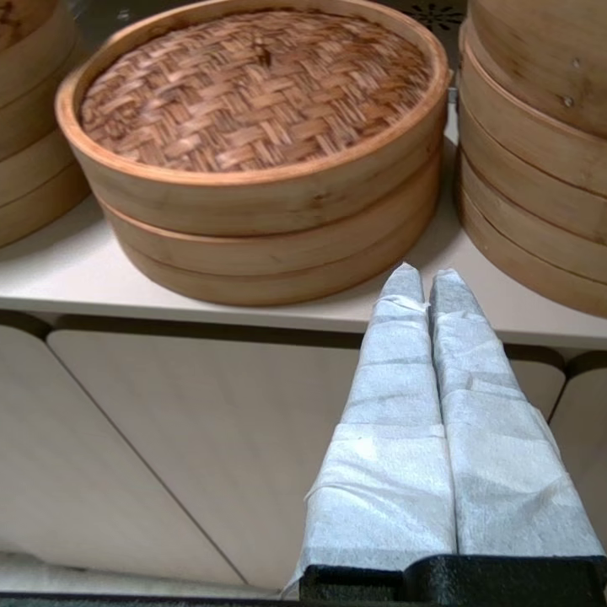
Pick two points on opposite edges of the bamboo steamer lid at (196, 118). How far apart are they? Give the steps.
Actual size ≈ 25.6 cm
Opposite edges: (58, 118), (443, 118)
Size in pixels = 443 - 58 = 385 px
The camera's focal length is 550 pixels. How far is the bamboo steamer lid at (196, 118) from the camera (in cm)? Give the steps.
Distance = focal length * actual size / size in pixels = 550 * 25.6 / 385 = 36.6 cm
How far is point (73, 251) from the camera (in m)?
0.438
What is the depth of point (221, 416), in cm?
52.0
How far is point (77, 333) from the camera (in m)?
0.439
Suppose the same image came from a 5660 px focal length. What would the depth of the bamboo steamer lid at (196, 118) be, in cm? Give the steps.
Distance = focal length * actual size / size in pixels = 5660 * 25.6 / 385 = 376.4 cm
